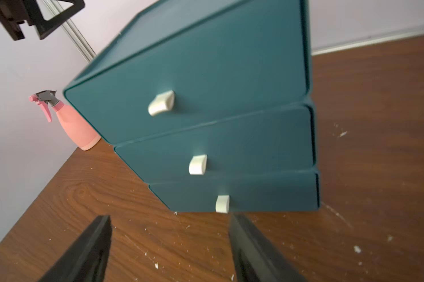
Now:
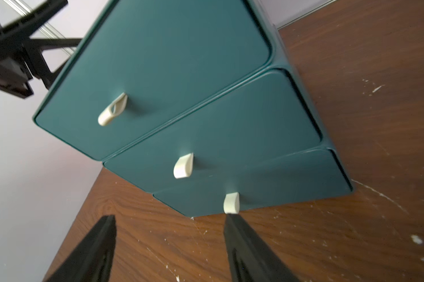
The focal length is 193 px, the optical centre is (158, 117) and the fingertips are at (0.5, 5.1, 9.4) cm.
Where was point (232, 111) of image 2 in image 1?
[255, 131]
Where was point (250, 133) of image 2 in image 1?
[261, 150]
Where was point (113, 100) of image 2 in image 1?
[160, 94]
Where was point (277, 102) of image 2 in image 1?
[293, 132]
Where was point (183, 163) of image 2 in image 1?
[199, 162]
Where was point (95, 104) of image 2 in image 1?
[140, 94]
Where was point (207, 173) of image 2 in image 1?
[211, 175]
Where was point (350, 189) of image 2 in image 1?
[317, 207]
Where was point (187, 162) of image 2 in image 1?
[202, 161]
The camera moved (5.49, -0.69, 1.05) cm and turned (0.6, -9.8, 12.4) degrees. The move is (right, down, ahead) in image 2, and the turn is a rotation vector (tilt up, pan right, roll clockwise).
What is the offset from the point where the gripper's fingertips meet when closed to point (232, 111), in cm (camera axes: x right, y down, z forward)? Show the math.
In image 1: (255, 131)
Lens distortion: small
Corrected for the turn = (255, 131) rotated by (-0.6, 9.8, -12.4) degrees = (302, 107)
Parallax in x = 302 - 232 = 70 px
Pixels from centre = 302 - 158 = 144 px
Depth = (focal length * move right - pixels from centre * move ahead) / parallax = (193 * 5.49 - 144 * 1.05) / 70 = (1059.57 - 151.2) / 70 = 908.37 / 70 = 13.0 cm
Right of the camera = (x - centre x) * depth / focal length = (232 - 158) * 13.0 / 193 = 5.0 cm
Down from the camera = (y - centre y) * depth / focal length = (111 - 117) * 13.0 / 193 = -0.4 cm
Offset = (right, down, depth) - fingertips = (5.0, -0.4, 13.0) - (0.5, 5.1, 9.4) = (4.5, -5.5, 3.6) cm
Between the fingers? no
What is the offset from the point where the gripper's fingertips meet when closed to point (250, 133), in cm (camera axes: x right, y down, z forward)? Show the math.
In image 1: (261, 150)
Lens distortion: small
Corrected for the turn = (261, 150) rotated by (-0.6, 9.8, -12.4) degrees = (314, 127)
Parallax in x = 314 - 250 = 64 px
Pixels from centre = 314 - 158 = 156 px
Depth = (focal length * move right - pixels from centre * move ahead) / parallax = (193 * 5.49 - 156 * 1.05) / 64 = (1059.57 - 163.8) / 64 = 895.77 / 64 = 14.0 cm
Right of the camera = (x - centre x) * depth / focal length = (250 - 158) * 14.0 / 193 = 6.7 cm
Down from the camera = (y - centre y) * depth / focal length = (133 - 117) * 14.0 / 193 = 1.2 cm
Offset = (right, down, depth) - fingertips = (6.7, 1.2, 14.0) - (0.5, 5.1, 9.4) = (6.2, -3.9, 4.6) cm
Between the fingers? no
